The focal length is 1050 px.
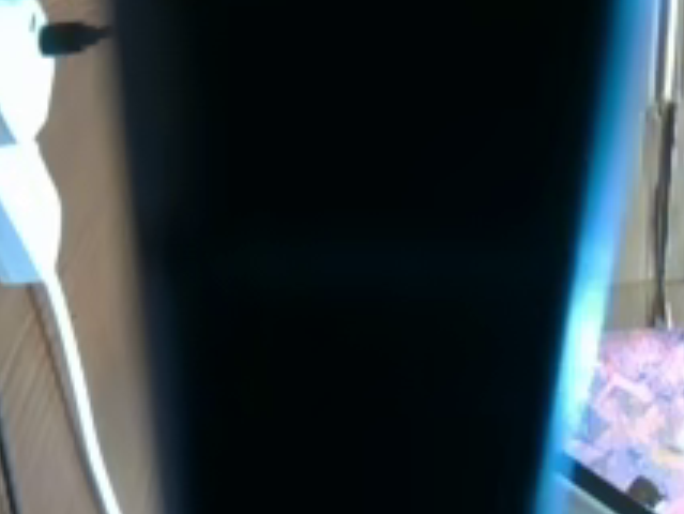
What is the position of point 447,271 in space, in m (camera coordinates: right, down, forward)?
(0.005, 0.001, 0.045)

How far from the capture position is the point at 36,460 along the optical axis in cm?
52.4

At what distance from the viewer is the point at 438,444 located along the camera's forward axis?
4.8cm

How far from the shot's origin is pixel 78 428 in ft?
1.94

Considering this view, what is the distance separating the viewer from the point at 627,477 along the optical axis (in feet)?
3.67

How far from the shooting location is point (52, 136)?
61.1 centimetres

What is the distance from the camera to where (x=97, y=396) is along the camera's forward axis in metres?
0.63

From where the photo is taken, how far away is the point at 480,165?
4.4 centimetres

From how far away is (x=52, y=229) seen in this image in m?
0.52

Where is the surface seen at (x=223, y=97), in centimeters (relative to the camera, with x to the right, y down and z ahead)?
(-0.5, -0.6, 4.3)

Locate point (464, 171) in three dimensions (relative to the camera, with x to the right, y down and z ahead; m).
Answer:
(0.005, -0.003, 0.044)

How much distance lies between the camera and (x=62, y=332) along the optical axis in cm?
56.2
